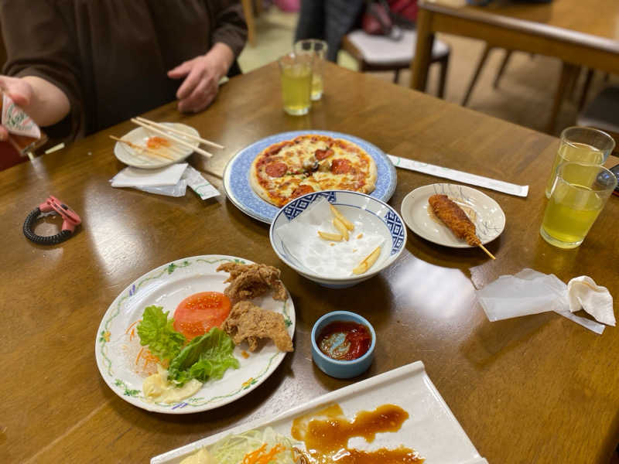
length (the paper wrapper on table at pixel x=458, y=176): 0.224 m.
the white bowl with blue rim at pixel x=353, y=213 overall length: 0.179 m.
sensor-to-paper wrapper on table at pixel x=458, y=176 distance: 0.899 m.
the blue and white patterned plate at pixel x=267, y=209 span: 0.259 m.
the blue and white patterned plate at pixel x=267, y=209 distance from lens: 0.823 m.
